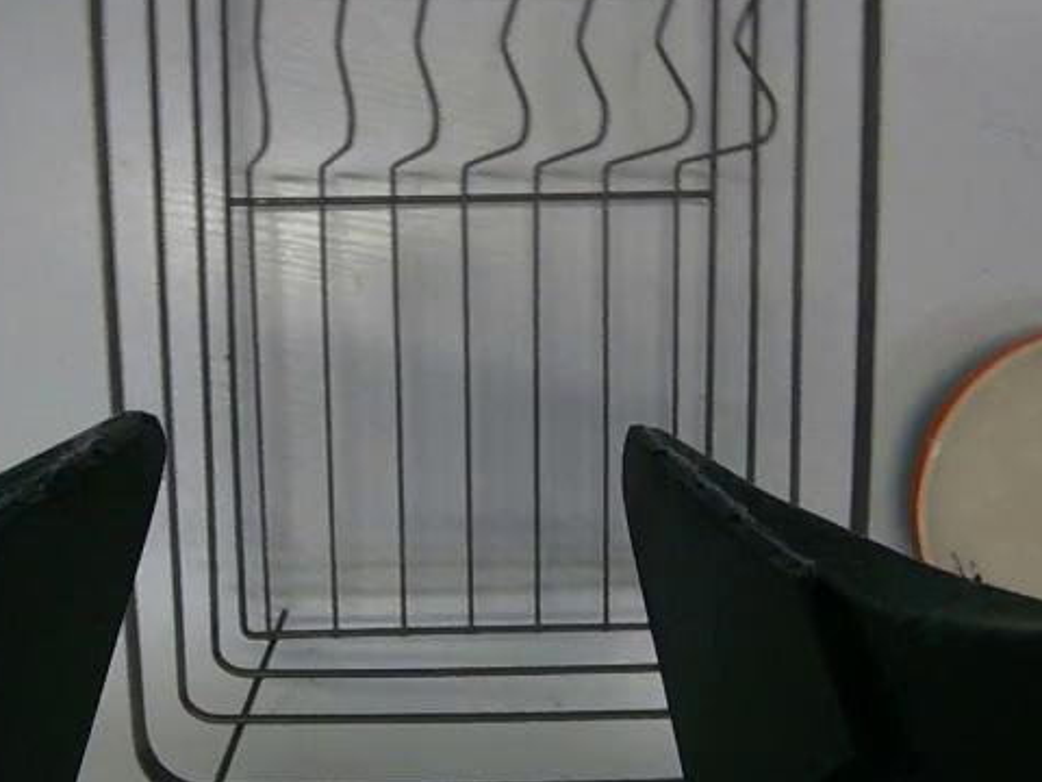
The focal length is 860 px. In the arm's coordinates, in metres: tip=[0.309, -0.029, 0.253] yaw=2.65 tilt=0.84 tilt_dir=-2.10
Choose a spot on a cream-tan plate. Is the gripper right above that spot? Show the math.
Cream-tan plate: pixel (1017, 459)
Spot straight below the gripper: (392, 357)
Offset right in the picture: about 0.292 m
Offset up in the picture: about -0.048 m
Picture right, in the arm's axes = (cos(yaw), sin(yaw)) = (cos(2.65), sin(2.65)) = (-0.882, 0.472)
Picture up, in the arm's axes = (-sin(yaw), cos(yaw)) = (-0.472, -0.882)
Move = offset right * picture right + offset up * picture up = 0.292 * (-0.882, 0.472) + (-0.048) * (-0.472, -0.882) = (-0.235, 0.180) m
Target = tip + move = (0.309, -0.029) + (-0.235, 0.180) = (0.074, 0.151) m
Length of the move = sqrt((-0.235)^2 + 0.180^2) = 0.296 m
Lined up (within 0.02 m)? 0.296 >= 0.02, so no
